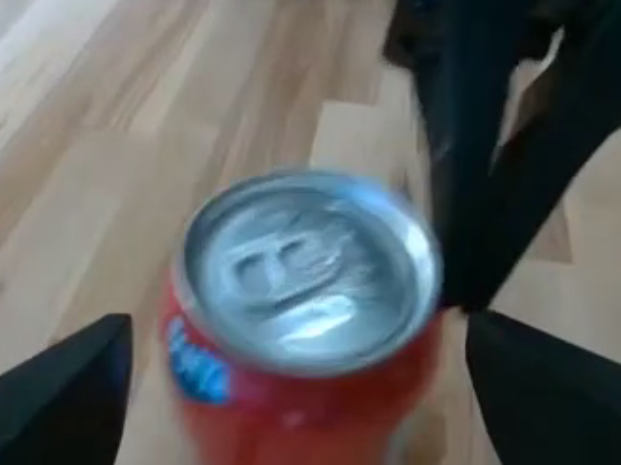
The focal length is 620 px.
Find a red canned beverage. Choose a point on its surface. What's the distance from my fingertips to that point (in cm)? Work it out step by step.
Where the fingertips would meet: at (306, 342), depth ≈ 11.0 cm
Red canned beverage: at (302, 323), depth ≈ 11.9 cm
Forward = object depth − fingertip depth = 11.9 − 11.0 = 0.9 cm
Right of the fingertips ≈ 0.0 cm
Down from the fingertips ≈ -0.2 cm
Distance = √(forward² + right² + down²) = √(0.9² + 0.0² + (-0.2)²) = 0.9 cm
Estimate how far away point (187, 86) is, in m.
0.382
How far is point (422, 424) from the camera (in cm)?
23.5
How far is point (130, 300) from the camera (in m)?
0.272
